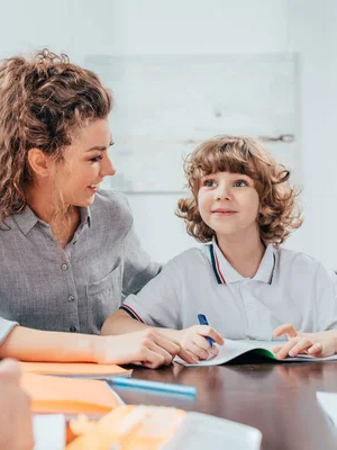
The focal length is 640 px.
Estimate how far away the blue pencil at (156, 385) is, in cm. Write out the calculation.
Edges: (106, 379), (196, 392)
Real span across the view ≈ 12.3 cm
Apparent span = √((196 − 106)² + (392 − 379)²) = 91 px
Depth = focal length × real span ÷ apparent span = 640 × 12.3 ÷ 91 = 86.5 cm
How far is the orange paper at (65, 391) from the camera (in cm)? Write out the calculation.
Edges: (27, 393), (118, 396)
Real span across the view ≈ 10.8 cm
Apparent span = √((118 − 27)² + (396 − 393)²) = 91 px
Depth = focal length × real span ÷ apparent span = 640 × 10.8 ÷ 91 = 76.0 cm
